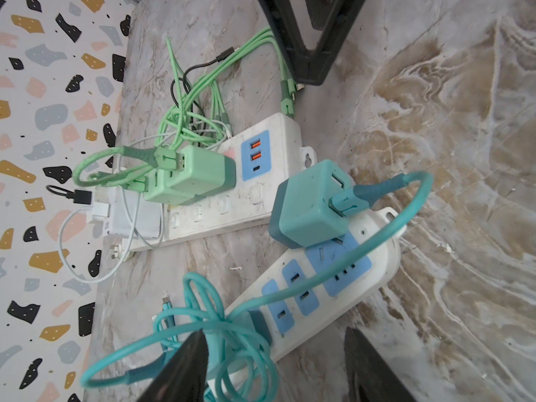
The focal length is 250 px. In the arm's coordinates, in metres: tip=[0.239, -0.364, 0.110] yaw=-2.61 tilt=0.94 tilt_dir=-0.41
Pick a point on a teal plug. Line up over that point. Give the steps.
Teal plug: pixel (317, 201)
Going straight down, the gripper lands at: (368, 308)
Error right in the picture: about 0.000 m
Error up in the picture: about 0.058 m
Picture right, in the arm's axes = (cos(yaw), sin(yaw)) = (cos(-2.61), sin(-2.61)) = (-0.862, -0.507)
Picture up, in the arm's axes = (-sin(yaw), cos(yaw)) = (0.507, -0.862)
Move = error right * picture right + error up * picture up = 0.000 * (-0.862, -0.507) + 0.058 * (0.507, -0.862) = (0.029, -0.050) m
Target = tip + move = (0.239, -0.364) + (0.029, -0.050) = (0.268, -0.414) m
Length of the move = sqrt(0.029^2 + (-0.050)^2) = 0.058 m
Already lined up (within 0.02 m)? 0.058 >= 0.02, so no
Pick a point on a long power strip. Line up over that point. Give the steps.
Long power strip: pixel (267, 152)
Going straight down, the gripper lands at: (368, 308)
Error right in the picture: about -0.058 m
Error up in the picture: about 0.109 m
Picture right, in the arm's axes = (cos(yaw), sin(yaw)) = (cos(-2.61), sin(-2.61)) = (-0.862, -0.507)
Picture up, in the arm's axes = (-sin(yaw), cos(yaw)) = (0.507, -0.862)
Move = error right * picture right + error up * picture up = -0.058 * (-0.862, -0.507) + 0.109 * (0.507, -0.862) = (0.105, -0.065) m
Target = tip + move = (0.239, -0.364) + (0.105, -0.065) = (0.344, -0.429) m
Length of the move = sqrt(0.105^2 + (-0.065)^2) = 0.123 m
Already lined up (within 0.02 m)? 0.123 >= 0.02, so no
